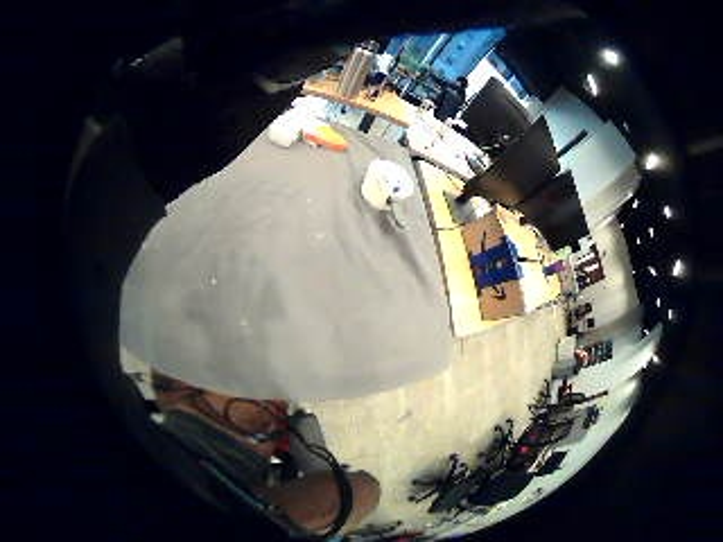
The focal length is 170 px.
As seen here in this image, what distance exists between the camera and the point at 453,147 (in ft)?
3.296

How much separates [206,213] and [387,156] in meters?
0.528

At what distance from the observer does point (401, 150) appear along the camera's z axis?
593 mm

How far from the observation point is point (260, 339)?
23.1 cm

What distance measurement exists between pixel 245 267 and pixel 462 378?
4.938ft

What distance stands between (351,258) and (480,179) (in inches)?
19.94

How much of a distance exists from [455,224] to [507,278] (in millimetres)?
299

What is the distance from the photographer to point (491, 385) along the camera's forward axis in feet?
3.471

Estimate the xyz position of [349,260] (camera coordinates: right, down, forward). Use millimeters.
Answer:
(-32, 28, 349)

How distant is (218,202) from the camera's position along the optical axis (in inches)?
10.71

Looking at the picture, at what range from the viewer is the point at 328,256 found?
1.107 feet

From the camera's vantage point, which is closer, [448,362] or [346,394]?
[346,394]

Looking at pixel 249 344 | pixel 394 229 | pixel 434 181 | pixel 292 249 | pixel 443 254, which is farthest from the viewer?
pixel 434 181

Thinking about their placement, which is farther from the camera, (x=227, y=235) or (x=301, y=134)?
(x=301, y=134)

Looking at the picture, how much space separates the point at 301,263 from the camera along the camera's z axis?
1.023ft

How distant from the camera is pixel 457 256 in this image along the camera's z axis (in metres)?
0.578

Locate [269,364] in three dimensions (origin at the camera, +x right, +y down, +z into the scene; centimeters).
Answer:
(-15.0, 18.7, 22.0)

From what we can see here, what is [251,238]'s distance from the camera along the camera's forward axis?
0.283 meters

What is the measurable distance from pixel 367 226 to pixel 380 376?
12.66 inches

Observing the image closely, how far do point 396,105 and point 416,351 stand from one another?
100.1 centimetres

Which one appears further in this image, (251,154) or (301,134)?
(301,134)

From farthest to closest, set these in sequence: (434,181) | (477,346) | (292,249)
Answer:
(477,346) → (434,181) → (292,249)

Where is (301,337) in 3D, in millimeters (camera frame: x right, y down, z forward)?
(-105, 151, 260)
